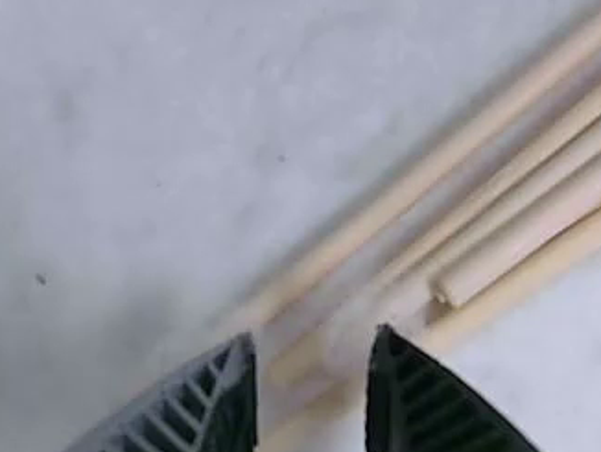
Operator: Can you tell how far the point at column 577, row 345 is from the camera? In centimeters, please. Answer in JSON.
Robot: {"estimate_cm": 14.4}
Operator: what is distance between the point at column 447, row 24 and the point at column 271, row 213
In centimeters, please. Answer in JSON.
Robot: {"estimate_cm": 4.9}
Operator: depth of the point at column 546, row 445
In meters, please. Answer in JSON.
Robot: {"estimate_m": 0.143}
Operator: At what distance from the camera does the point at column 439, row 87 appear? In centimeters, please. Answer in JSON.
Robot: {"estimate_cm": 15.5}
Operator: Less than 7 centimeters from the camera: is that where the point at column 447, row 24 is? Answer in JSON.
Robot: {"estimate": false}
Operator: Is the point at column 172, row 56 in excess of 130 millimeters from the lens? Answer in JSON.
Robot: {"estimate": true}
